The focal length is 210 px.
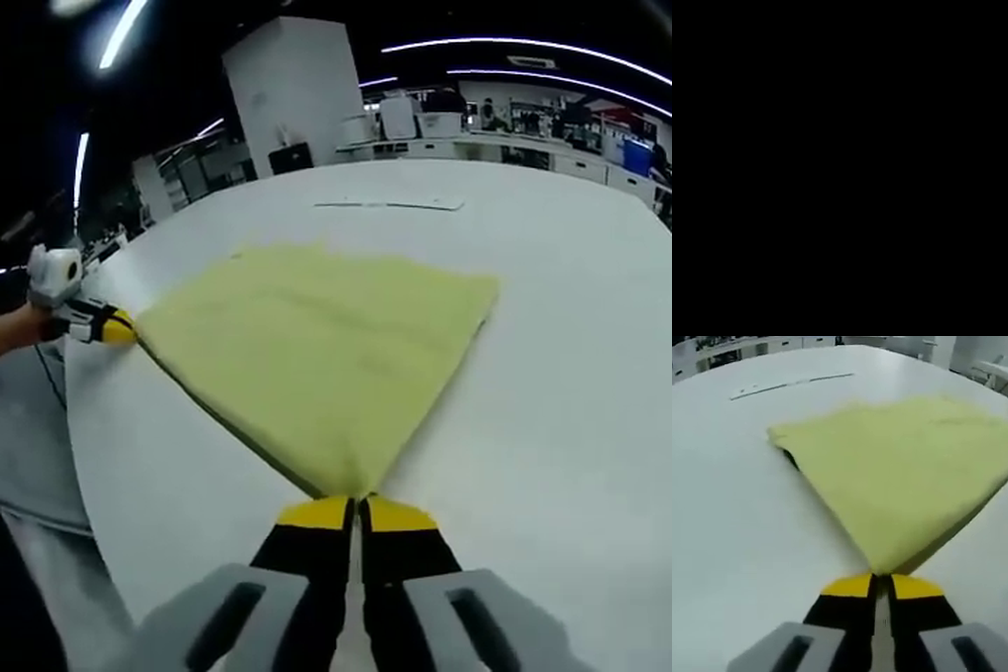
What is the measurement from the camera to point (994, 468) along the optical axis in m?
0.197

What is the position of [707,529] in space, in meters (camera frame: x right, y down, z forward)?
(-0.119, 0.025, 0.162)

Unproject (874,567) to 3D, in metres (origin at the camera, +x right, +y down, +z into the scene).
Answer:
(0.020, 0.040, 0.128)

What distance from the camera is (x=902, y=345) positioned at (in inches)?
83.54

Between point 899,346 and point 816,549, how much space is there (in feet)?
9.712

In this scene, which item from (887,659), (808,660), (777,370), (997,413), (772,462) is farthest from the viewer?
(777,370)

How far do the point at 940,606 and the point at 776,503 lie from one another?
0.489 ft

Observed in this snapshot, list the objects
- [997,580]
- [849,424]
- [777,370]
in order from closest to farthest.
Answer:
1. [997,580]
2. [849,424]
3. [777,370]

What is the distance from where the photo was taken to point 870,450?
210 mm

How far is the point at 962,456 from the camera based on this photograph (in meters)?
0.207

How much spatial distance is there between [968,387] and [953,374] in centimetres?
14.1

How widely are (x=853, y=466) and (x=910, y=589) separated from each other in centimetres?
12.7

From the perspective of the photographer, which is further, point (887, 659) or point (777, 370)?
point (777, 370)

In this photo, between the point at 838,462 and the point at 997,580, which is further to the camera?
the point at 838,462

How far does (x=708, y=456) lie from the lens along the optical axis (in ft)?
0.767

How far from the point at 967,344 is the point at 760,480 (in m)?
5.114

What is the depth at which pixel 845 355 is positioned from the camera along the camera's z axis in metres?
0.640

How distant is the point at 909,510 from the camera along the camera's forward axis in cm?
15.7

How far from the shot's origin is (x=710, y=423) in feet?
0.973

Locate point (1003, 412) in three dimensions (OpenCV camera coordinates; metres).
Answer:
(0.368, -0.209, 0.348)

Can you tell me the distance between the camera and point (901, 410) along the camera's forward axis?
285 mm

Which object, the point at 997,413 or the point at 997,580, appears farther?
the point at 997,413
